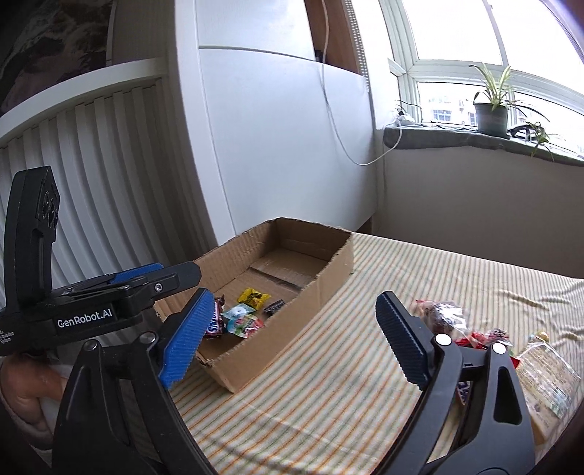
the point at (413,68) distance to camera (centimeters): 96.4
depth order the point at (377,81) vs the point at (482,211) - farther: point at (377,81)
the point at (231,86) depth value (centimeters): 29.0
